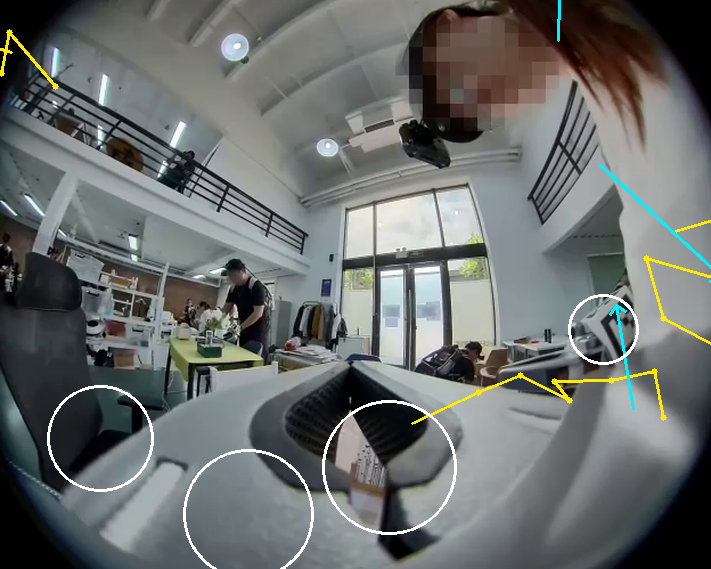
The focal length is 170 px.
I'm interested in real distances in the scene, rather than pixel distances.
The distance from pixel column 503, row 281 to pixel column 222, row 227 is 18.0 ft.
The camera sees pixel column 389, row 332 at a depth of 12.7 ft.
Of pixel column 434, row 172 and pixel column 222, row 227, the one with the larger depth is pixel column 434, row 172.
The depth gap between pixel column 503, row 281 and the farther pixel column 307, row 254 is 7.0 ft.
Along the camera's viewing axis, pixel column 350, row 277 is 15.0 ft out.
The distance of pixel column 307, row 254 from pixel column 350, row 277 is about 5.0 ft.
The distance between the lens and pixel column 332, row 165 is 15.6 ft.
